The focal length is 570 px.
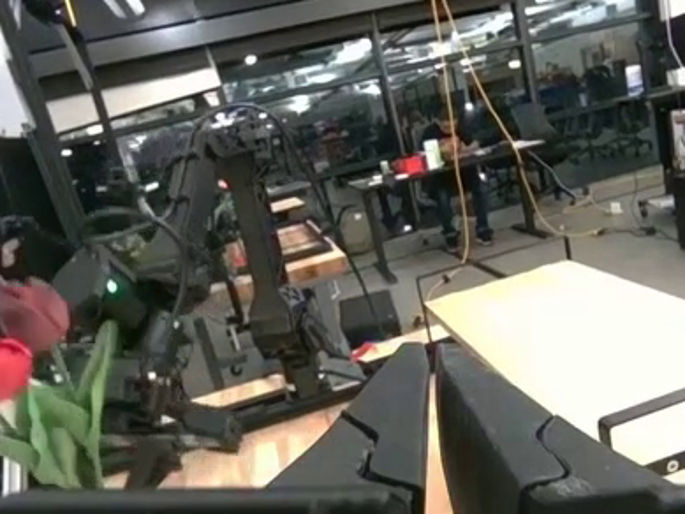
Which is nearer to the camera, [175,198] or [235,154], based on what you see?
[175,198]

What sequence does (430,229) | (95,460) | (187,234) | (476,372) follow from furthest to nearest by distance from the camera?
(430,229) → (187,234) → (95,460) → (476,372)

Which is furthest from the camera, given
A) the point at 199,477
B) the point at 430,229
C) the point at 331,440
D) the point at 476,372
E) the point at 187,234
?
the point at 430,229

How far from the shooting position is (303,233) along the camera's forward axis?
223.6 centimetres

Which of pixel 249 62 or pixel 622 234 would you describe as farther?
pixel 249 62

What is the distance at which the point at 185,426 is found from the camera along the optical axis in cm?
47.1

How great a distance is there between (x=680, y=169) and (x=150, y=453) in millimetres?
3650

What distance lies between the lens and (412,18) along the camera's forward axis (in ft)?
15.231

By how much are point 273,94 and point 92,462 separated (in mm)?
4430

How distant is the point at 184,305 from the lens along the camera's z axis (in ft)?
1.892

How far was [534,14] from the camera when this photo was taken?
463.8cm

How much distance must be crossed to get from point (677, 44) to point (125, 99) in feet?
13.055

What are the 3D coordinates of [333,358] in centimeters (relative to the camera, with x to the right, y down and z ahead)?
(-1.2, 14.9, 84.5)

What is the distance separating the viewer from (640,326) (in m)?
0.471

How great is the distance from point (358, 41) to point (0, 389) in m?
4.559

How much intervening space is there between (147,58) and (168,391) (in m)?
4.638

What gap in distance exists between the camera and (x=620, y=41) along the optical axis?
465.4 centimetres

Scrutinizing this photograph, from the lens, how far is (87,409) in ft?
1.566

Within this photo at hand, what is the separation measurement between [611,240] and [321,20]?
2.784 metres

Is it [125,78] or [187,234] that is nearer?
[187,234]

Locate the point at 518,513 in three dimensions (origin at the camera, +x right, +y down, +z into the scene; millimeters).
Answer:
(19, 27, 58)

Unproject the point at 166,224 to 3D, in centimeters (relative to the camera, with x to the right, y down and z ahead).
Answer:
(-18.0, -3.3, 60.8)

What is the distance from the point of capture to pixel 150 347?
0.534 metres
